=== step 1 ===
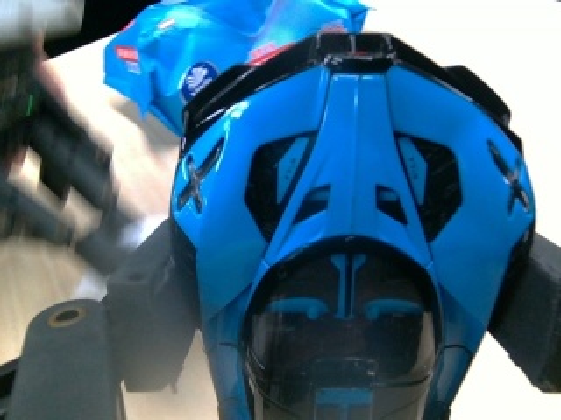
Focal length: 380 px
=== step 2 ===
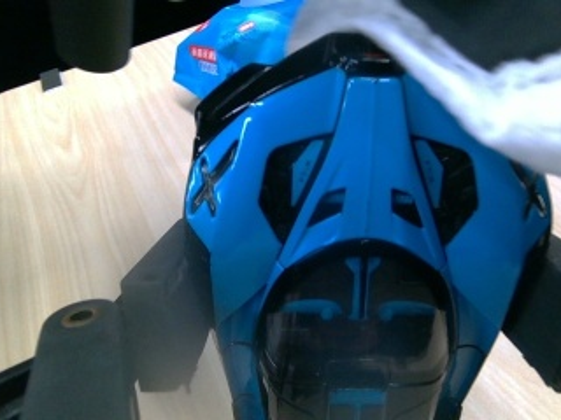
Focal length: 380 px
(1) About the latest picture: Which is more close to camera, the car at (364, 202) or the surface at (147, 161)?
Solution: car at (364, 202)
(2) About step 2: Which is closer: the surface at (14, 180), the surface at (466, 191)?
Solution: surface at (466, 191)
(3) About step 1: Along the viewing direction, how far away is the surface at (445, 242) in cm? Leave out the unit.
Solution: 6.4
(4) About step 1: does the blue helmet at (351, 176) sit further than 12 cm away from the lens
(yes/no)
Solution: no
